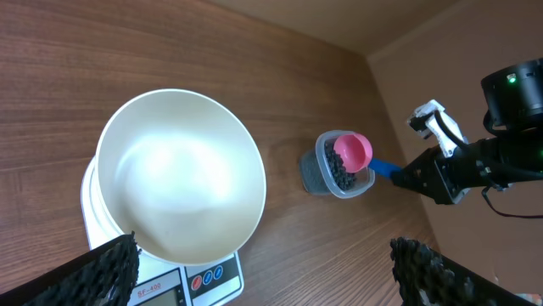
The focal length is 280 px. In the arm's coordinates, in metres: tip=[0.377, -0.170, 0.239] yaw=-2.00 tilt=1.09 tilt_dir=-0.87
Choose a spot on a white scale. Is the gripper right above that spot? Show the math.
White scale: at (206, 285)
Where the gripper would land: (109, 276)
Gap right in the image ≈ 0.100 m
Gap up in the image ≈ -0.006 m
Image right, in the arm's axes = (cos(yaw), sin(yaw)) = (cos(-2.00), sin(-2.00)) = (-0.416, -0.909)
Image up, in the arm's axes = (-sin(yaw), cos(yaw)) = (0.909, -0.416)
Move = gap right × image right + gap up × image up = 0.100 × (-0.416, -0.909) + (-0.006) × (0.909, -0.416) = (-0.047, -0.088) m
New position = tip + move = (0.377, -0.170) + (-0.047, -0.088) = (0.330, -0.258) m
Length of the move = √((-0.047)² + (-0.088)²) = 0.100 m
Lined up (within 0.02 m)? 0.100 ≥ 0.02, so no
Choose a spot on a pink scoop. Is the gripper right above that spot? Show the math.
Pink scoop: at (353, 149)
Where the gripper would land: (109, 276)
Gap right in the image ≈ 0.334 m
Gap up in the image ≈ 0.223 m
Image right, in the arm's axes = (cos(yaw), sin(yaw)) = (cos(-2.00), sin(-2.00)) = (-0.416, -0.909)
Image up, in the arm's axes = (-sin(yaw), cos(yaw)) = (0.909, -0.416)
Move = gap right × image right + gap up × image up = 0.334 × (-0.416, -0.909) + 0.223 × (0.909, -0.416) = (0.064, -0.396) m
New position = tip + move = (0.377, -0.170) + (0.064, -0.396) = (0.441, -0.566) m
Length of the move = √(0.064² + (-0.396)²) = 0.401 m
Lined up (within 0.02 m)? 0.401 ≥ 0.02, so no
